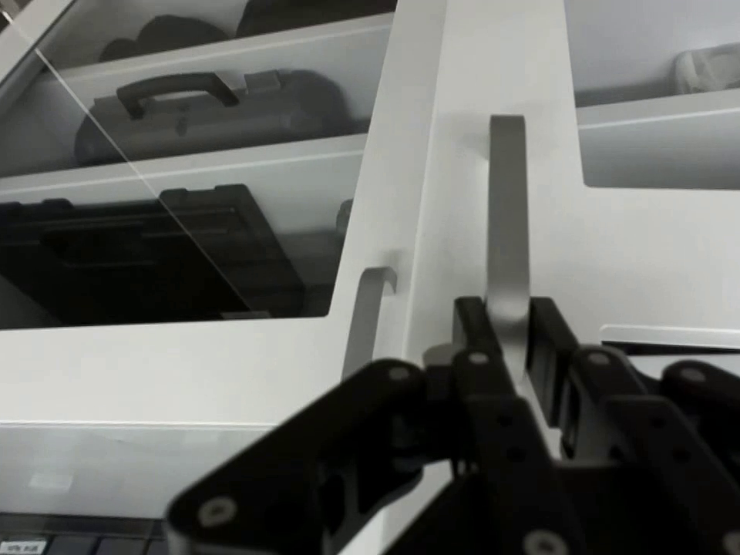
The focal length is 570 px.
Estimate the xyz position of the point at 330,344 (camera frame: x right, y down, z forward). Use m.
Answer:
(-0.021, 0.036, 0.307)

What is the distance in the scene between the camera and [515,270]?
163mm

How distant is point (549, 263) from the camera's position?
0.646 ft

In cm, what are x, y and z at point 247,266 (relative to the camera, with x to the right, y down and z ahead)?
(-13.0, -1.2, 60.9)

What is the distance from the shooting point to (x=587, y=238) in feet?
0.66

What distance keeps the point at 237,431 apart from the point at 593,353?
0.22 meters

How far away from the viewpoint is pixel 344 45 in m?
0.64

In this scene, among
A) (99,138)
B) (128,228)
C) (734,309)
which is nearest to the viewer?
(734,309)

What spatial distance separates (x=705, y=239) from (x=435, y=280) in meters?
0.10

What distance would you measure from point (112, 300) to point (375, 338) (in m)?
0.46

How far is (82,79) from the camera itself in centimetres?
73.7

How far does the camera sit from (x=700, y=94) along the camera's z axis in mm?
417

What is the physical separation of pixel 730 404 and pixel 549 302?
0.06 m

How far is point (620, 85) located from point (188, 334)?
534mm

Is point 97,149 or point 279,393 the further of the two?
point 97,149

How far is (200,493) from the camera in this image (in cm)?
8.8

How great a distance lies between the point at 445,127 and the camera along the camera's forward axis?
24.9 cm

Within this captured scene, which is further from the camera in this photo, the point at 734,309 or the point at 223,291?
the point at 223,291

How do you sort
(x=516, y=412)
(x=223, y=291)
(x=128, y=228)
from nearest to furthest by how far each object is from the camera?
(x=516, y=412), (x=128, y=228), (x=223, y=291)

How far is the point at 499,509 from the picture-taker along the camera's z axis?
74 mm

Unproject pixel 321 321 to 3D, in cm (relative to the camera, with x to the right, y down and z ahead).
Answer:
(-2.7, 2.5, 31.8)

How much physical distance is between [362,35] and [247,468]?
61.0 centimetres

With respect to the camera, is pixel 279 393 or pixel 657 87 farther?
pixel 657 87
